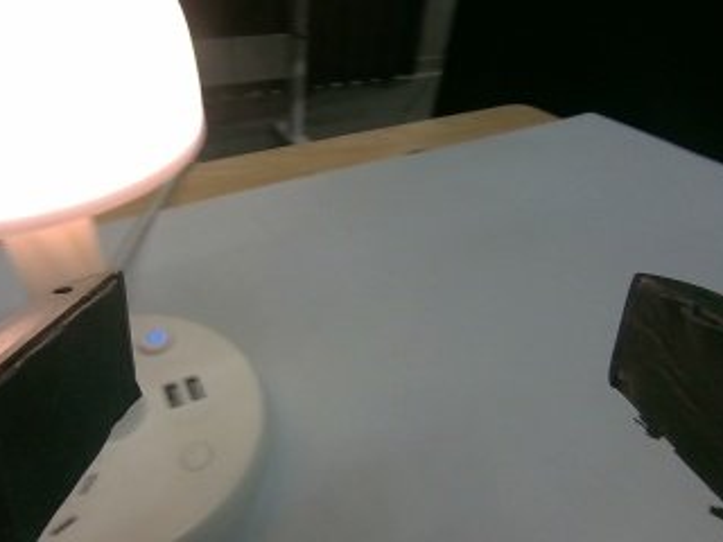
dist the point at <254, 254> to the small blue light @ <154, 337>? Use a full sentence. The point at <254, 254> and the small blue light @ <154, 337> sit about 11.5 centimeters from each other.
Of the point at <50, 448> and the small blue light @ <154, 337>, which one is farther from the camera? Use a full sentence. Between the small blue light @ <154, 337> and the point at <50, 448>, the one lying at greater depth is the small blue light @ <154, 337>.
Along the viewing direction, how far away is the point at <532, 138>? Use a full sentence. From the viewpoint of this photo, the point at <532, 138> is 51.2 centimeters away.
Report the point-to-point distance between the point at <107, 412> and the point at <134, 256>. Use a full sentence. The straight-line distance between the point at <107, 412> and the point at <134, 256> is 24.5 centimeters.
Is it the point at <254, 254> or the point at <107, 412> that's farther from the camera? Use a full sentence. Between the point at <254, 254> and the point at <107, 412>, the greater distance from the camera belongs to the point at <254, 254>.
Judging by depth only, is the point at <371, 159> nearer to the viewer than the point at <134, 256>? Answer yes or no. no
